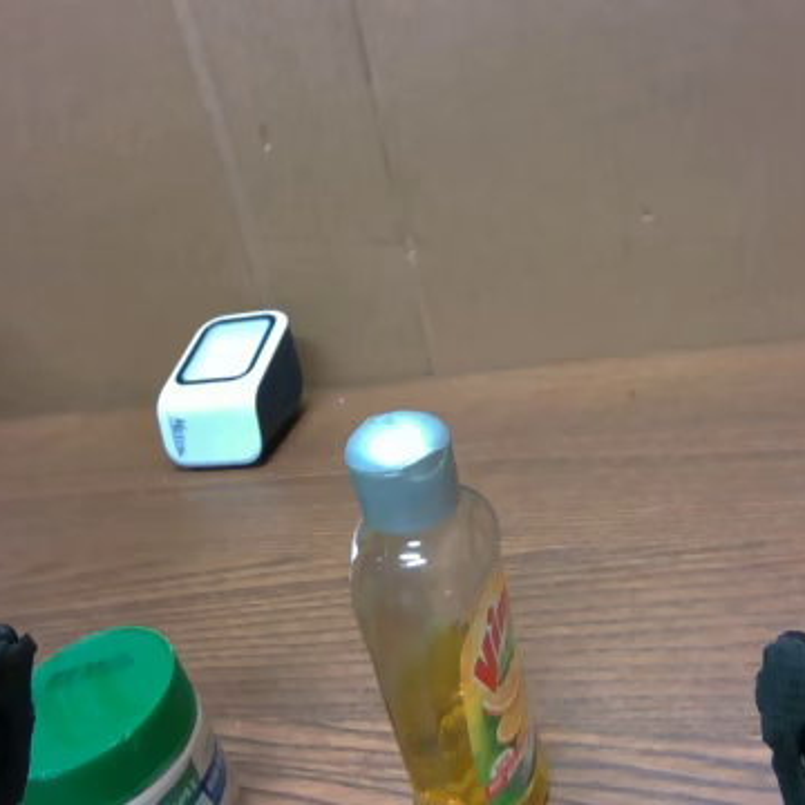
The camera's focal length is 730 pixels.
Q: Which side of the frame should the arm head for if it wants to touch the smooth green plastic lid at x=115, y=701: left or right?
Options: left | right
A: left
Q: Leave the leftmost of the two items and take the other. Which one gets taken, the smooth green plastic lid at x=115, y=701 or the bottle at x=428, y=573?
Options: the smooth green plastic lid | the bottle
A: the bottle
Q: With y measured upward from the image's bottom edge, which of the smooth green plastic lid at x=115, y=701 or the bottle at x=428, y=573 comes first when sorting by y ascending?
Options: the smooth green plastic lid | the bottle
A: the smooth green plastic lid
